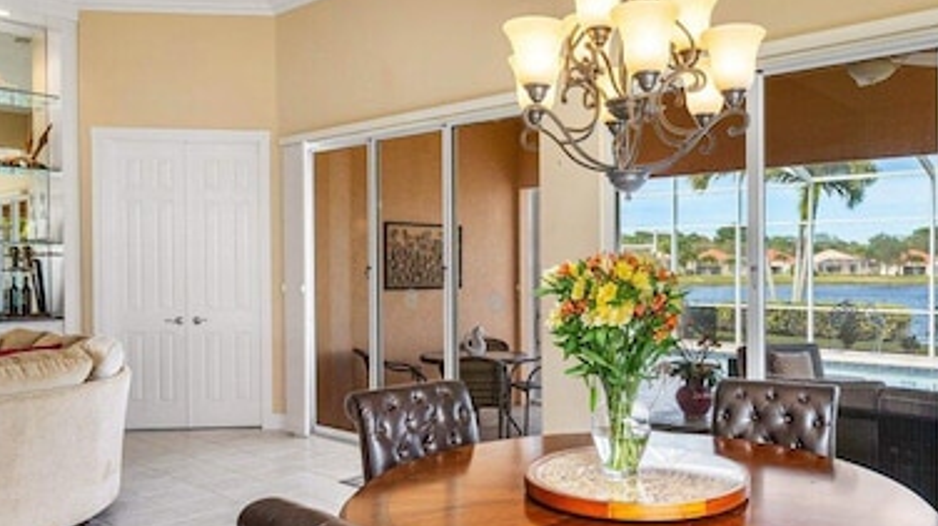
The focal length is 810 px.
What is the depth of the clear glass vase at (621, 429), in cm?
209.4
